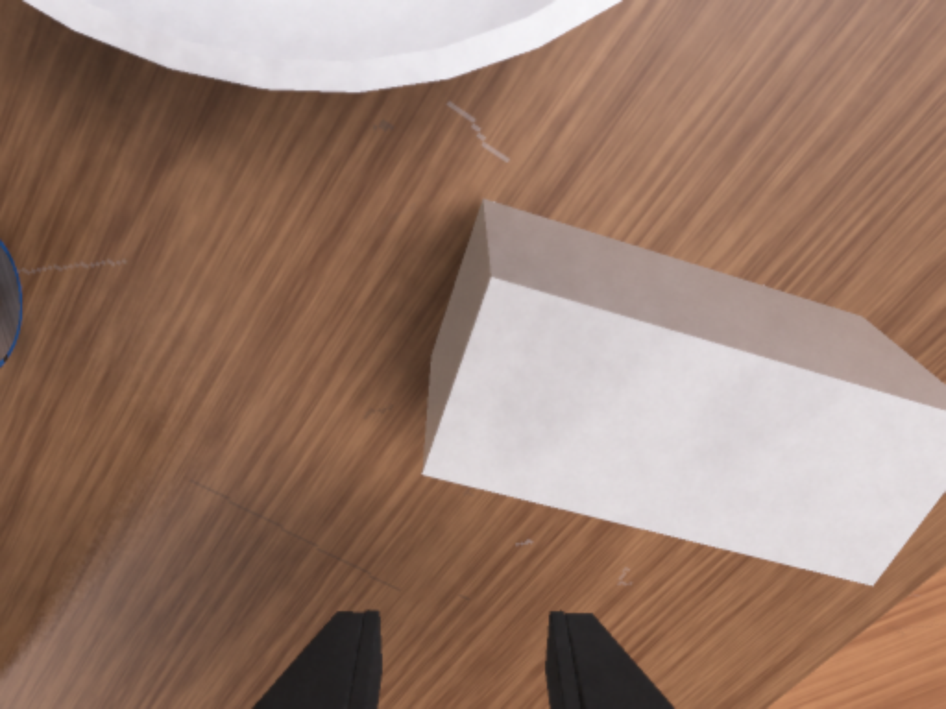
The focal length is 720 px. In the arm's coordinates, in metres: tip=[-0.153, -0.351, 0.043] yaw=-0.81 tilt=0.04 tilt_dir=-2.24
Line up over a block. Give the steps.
Block: at (679, 401)
Where the gripper would land: (463, 423)
Gap right in the image ~ 0.029 m
Gap up in the image ~ 0.028 m
Image right, in the arm's axes = (cos(yaw), sin(yaw)) = (cos(-0.81), sin(-0.81)) = (0.689, -0.724)
Image up, in the arm's axes = (-sin(yaw), cos(yaw)) = (0.724, 0.689)
Move = gap right * image right + gap up * image up = 0.029 * (0.689, -0.724) + 0.028 * (0.724, 0.689) = (0.040, -0.002) m
Target = tip + move = (-0.153, -0.351) + (0.040, -0.002) = (-0.113, -0.353) m
Length of the move = sqrt(0.040**2 + (-0.002)**2) = 0.040 m
Lined up already (within 0.02 m)? 0.040 >= 0.02, so no
